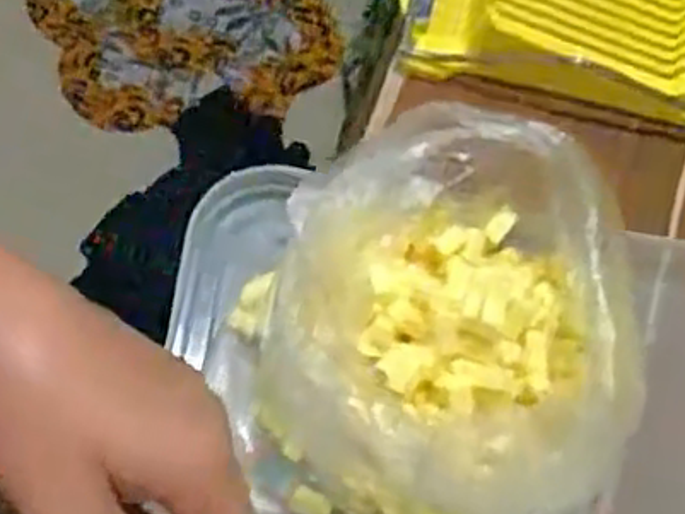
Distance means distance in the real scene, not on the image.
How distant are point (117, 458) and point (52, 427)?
2.2cm

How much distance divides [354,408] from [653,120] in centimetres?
27.6

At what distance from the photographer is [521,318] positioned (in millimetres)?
454

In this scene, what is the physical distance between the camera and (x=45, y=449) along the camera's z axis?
0.309 meters

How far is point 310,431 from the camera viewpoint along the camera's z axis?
1.539ft

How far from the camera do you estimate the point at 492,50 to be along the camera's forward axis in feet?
1.783

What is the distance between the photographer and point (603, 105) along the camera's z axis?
55.9cm

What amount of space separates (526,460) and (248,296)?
14.0 cm

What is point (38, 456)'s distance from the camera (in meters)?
0.309

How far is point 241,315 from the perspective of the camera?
19.15 inches

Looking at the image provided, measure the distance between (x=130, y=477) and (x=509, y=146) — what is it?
0.735 ft

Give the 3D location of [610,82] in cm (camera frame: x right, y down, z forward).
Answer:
(13.0, -8.6, 53.8)

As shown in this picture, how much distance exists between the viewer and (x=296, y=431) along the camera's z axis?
0.471 metres

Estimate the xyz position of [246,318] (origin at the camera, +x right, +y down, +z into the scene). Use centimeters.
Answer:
(-4.4, 2.8, 48.7)

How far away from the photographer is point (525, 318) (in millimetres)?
455

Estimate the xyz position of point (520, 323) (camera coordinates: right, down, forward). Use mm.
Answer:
(72, 27, 453)

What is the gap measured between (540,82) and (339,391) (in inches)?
9.37

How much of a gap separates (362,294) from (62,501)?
6.67 inches
